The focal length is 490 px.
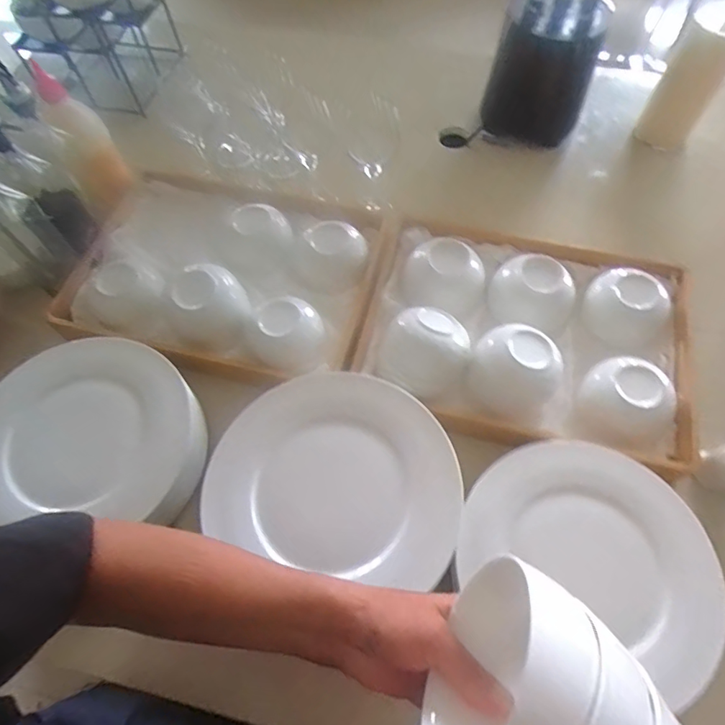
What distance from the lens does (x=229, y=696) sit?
560 mm

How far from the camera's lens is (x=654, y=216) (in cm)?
88.3

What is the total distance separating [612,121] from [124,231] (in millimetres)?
866

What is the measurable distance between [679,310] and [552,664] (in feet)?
1.963

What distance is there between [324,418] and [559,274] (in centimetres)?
36.5

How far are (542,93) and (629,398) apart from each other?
1.710ft

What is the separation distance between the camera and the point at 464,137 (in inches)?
34.91

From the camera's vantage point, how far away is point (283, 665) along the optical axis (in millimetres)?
577

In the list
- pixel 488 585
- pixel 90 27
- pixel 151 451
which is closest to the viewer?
pixel 488 585

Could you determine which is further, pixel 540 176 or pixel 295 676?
pixel 540 176

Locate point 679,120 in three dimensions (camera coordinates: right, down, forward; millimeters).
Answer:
(524, -400, 807)

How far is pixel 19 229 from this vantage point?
2.145ft

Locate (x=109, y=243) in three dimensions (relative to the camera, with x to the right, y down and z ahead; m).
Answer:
(-0.370, -0.174, 0.714)

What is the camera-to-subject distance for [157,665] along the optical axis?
543 mm

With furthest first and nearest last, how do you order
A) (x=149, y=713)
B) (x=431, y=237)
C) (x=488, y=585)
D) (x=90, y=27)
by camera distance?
(x=90, y=27) > (x=431, y=237) > (x=149, y=713) > (x=488, y=585)

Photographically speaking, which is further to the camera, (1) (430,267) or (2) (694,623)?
(1) (430,267)

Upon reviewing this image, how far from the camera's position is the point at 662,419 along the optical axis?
1.937 feet

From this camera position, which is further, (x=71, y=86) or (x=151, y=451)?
(x=71, y=86)

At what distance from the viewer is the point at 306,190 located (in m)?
0.777

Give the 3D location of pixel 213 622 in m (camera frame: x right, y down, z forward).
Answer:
(-0.096, 0.168, 0.314)

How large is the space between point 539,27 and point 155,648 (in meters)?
0.955

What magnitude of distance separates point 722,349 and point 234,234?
2.307ft

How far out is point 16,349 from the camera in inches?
26.65
